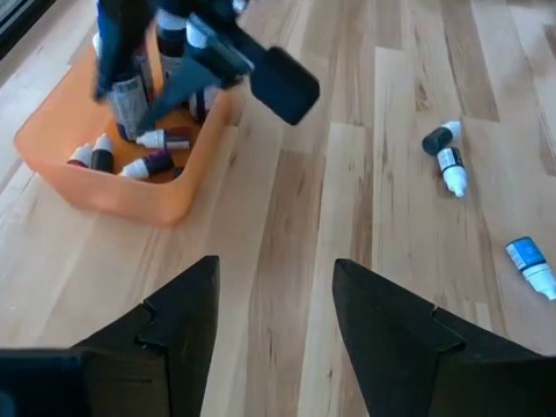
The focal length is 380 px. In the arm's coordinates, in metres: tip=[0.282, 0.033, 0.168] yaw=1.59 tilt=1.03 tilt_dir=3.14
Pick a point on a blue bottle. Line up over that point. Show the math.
Blue bottle: pixel (532, 263)
Going straight down, the gripper lands at: (256, 404)
Gap right in the image ≈ 0.210 m
Gap up in the image ≈ 0.095 m
Image right, in the arm's axes = (cos(yaw), sin(yaw)) = (cos(1.59), sin(1.59)) = (-0.019, 1.000)
Image up, in the arm's axes = (-sin(yaw), cos(yaw)) = (-1.000, -0.019)
Move = gap right × image right + gap up × image up = 0.210 × (-0.019, 1.000) + 0.095 × (-1.000, -0.019) = (-0.099, 0.208) m
New position = tip + move = (0.282, 0.033) + (-0.099, 0.208) = (0.183, 0.241) m
Length of the move = √((-0.099)² + 0.208²) = 0.230 m
Lined up already (within 0.02 m)? 0.230 ≥ 0.02, so no
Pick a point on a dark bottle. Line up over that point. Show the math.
Dark bottle: pixel (446, 156)
Going straight down, the gripper lands at: (256, 404)
Gap right in the image ≈ 0.172 m
Gap up in the image ≈ 0.199 m
Image right, in the arm's axes = (cos(yaw), sin(yaw)) = (cos(1.59), sin(1.59)) = (-0.019, 1.000)
Image up, in the arm's axes = (-sin(yaw), cos(yaw)) = (-1.000, -0.019)
Move = gap right × image right + gap up × image up = 0.172 × (-0.019, 1.000) + 0.199 × (-1.000, -0.019) = (-0.202, 0.168) m
New position = tip + move = (0.282, 0.033) + (-0.202, 0.168) = (0.080, 0.201) m
Length of the move = √((-0.202)² + 0.168²) = 0.263 m
Lined up already (within 0.02 m)? 0.263 ≥ 0.02, so no
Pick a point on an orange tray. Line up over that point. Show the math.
Orange tray: pixel (114, 191)
Going straight down, the gripper lands at: (256, 404)
Gap right in the image ≈ -0.105 m
Gap up in the image ≈ 0.126 m
Image right, in the arm's axes = (cos(yaw), sin(yaw)) = (cos(1.59), sin(1.59)) = (-0.019, 1.000)
Image up, in the arm's axes = (-sin(yaw), cos(yaw)) = (-1.000, -0.019)
Move = gap right × image right + gap up × image up = -0.105 × (-0.019, 1.000) + 0.126 × (-1.000, -0.019) = (-0.124, -0.107) m
New position = tip + move = (0.282, 0.033) + (-0.124, -0.107) = (0.158, -0.074) m
Length of the move = √((-0.124)² + (-0.107)²) = 0.164 m
Lined up already (within 0.02 m)? 0.164 ≥ 0.02, so no
